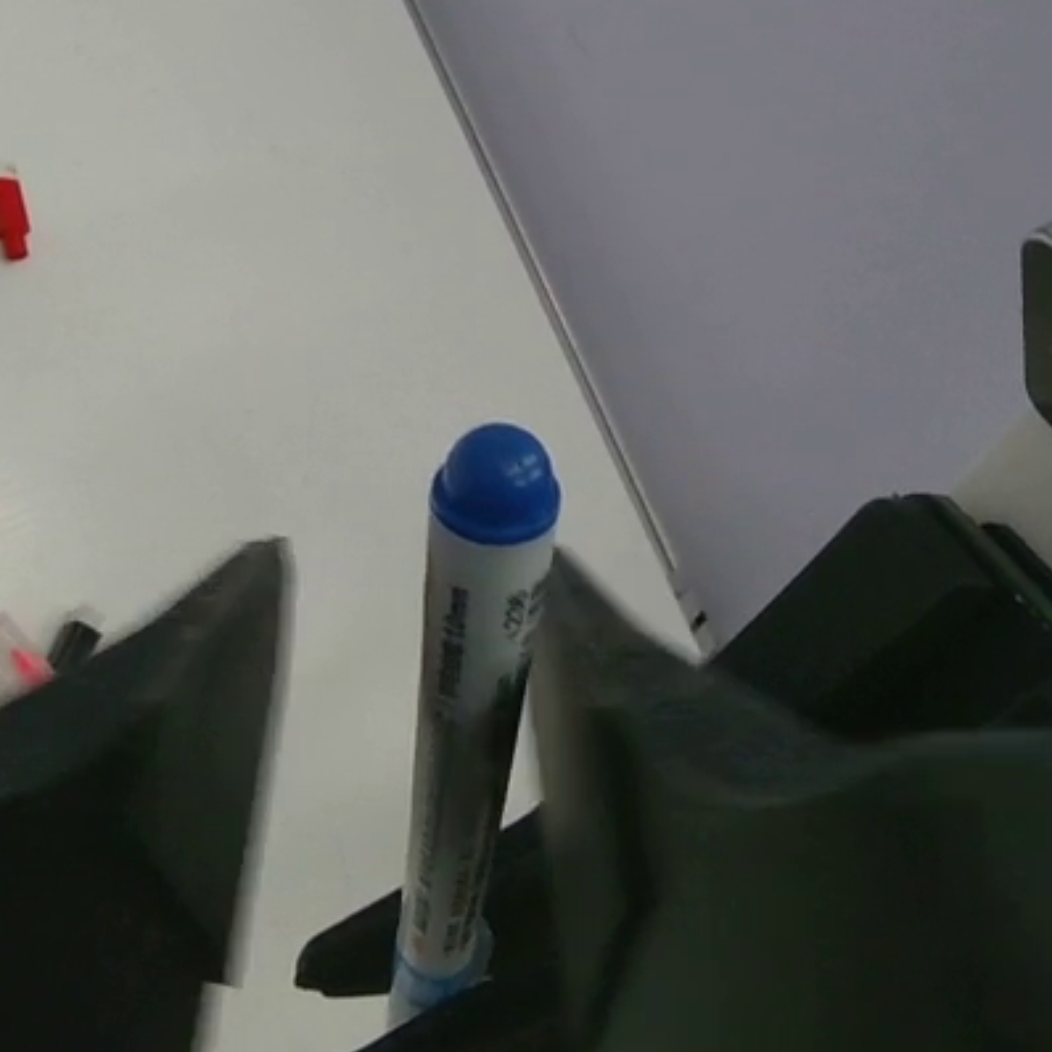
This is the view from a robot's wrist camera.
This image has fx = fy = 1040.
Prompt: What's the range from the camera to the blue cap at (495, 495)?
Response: 10.5 centimeters

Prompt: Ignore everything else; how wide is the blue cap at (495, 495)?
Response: 1.3 centimeters

